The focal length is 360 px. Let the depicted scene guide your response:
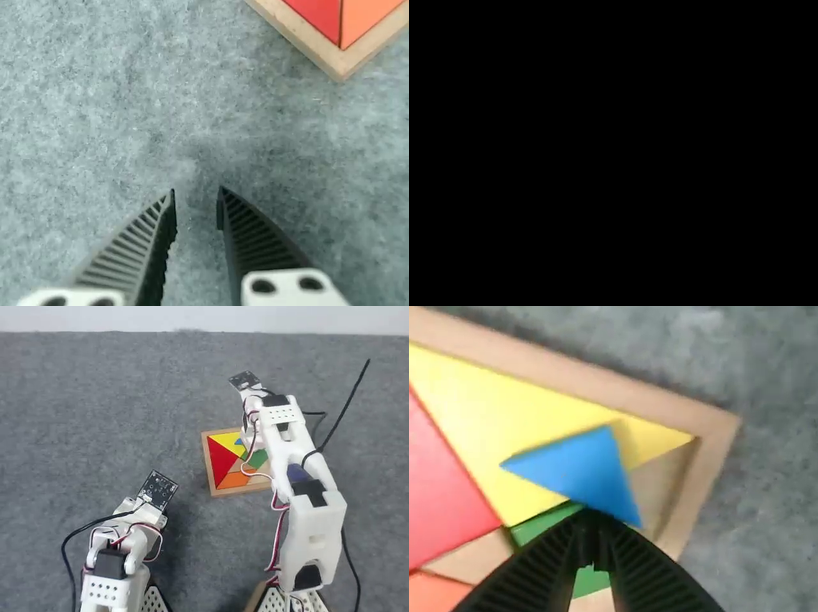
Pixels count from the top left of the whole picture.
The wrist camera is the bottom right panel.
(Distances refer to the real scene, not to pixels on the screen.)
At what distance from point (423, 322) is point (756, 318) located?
10.0 cm

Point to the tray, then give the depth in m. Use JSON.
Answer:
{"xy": [666, 485], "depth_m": 0.123}

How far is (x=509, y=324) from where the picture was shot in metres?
0.11

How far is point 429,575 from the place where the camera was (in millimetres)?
131

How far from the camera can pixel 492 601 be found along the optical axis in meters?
0.09

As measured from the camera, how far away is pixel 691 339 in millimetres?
116

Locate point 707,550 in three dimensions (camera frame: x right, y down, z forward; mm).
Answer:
(36, 35, 141)

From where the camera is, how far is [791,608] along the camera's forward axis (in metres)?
0.15

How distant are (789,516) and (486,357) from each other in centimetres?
11.9

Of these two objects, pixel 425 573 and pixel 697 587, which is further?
pixel 425 573

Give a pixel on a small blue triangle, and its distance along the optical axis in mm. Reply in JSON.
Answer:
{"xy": [576, 468], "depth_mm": 114}

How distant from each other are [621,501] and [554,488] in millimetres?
22

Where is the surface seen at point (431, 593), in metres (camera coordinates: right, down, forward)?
(-0.067, 0.050, 0.134)

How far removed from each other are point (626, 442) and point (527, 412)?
0.03 m

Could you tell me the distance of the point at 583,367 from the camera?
110 mm

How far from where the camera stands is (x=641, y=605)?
0.09 metres

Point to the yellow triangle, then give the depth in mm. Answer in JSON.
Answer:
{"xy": [493, 408], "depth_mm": 112}

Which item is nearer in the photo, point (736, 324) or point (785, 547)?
point (736, 324)

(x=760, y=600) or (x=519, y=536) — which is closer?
(x=519, y=536)

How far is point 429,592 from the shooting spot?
0.13 meters
